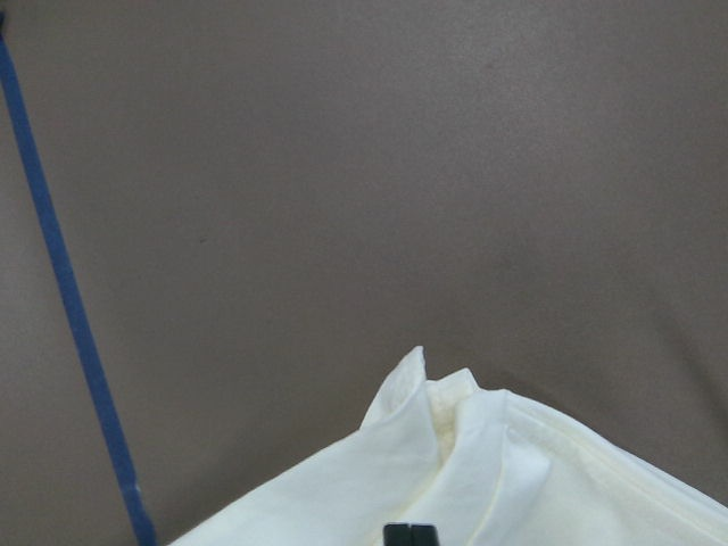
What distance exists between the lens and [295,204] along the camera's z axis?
0.24m

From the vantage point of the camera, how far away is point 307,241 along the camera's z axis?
0.784ft

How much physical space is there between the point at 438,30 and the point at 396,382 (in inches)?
6.16

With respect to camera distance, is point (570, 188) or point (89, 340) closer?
point (570, 188)

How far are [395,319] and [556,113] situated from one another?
0.362 ft

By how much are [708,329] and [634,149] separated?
0.08 meters

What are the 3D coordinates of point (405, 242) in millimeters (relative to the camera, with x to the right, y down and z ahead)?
(17, -12, 229)

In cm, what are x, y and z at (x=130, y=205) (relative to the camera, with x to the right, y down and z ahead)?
(-11.6, -3.3, 26.1)

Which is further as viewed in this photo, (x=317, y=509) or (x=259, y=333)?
(x=259, y=333)

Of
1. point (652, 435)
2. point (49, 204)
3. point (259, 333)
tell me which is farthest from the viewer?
point (49, 204)

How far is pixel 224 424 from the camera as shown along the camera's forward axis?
0.24m

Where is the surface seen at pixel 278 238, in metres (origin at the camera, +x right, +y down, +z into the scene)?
(-0.040, -0.015, 0.242)

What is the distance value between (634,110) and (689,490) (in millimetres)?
147

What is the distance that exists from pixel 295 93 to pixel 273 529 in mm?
192

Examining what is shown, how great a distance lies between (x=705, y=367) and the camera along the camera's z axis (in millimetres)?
198

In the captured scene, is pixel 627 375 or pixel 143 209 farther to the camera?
pixel 143 209

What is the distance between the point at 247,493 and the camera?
0.23m

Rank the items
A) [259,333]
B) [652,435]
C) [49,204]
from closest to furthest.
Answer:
[652,435], [259,333], [49,204]

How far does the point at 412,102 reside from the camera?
0.23m

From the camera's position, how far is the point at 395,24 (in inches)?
9.48

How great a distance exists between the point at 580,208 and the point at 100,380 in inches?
9.16

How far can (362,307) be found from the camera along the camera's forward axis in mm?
230

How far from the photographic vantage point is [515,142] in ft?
0.73
